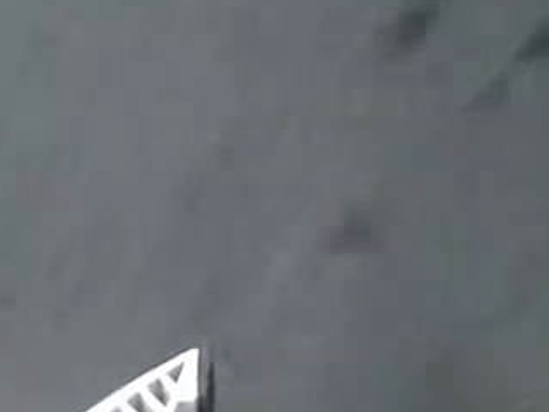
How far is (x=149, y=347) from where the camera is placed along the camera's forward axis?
0.666ft

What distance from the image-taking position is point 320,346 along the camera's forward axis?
7.68 inches

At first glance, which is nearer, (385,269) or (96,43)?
(385,269)

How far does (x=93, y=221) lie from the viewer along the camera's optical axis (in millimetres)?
222

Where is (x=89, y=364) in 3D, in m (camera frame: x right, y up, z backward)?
(-0.049, -0.042, -0.204)

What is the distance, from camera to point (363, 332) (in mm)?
195

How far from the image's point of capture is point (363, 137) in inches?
8.56

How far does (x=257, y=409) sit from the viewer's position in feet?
0.63

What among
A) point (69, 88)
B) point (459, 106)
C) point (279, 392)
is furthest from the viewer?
point (69, 88)

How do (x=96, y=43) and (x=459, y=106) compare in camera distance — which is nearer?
(x=459, y=106)

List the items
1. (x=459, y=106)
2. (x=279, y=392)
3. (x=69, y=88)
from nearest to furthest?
(x=279, y=392)
(x=459, y=106)
(x=69, y=88)

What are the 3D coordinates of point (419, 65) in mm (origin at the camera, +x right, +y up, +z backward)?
(41, 39, -223)

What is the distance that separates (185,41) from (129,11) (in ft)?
0.08

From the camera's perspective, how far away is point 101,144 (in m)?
0.23

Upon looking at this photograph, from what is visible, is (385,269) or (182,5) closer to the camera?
(385,269)

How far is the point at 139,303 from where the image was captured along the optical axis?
0.685 ft

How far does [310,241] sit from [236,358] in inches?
1.44

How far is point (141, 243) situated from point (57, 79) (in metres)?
0.07

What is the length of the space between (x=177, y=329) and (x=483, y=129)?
0.10m

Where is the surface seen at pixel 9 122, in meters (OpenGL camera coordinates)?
(-0.083, 0.026, -0.242)

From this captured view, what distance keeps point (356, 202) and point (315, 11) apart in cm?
6.5

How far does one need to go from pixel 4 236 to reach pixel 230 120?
74mm

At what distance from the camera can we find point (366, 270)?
0.660 feet
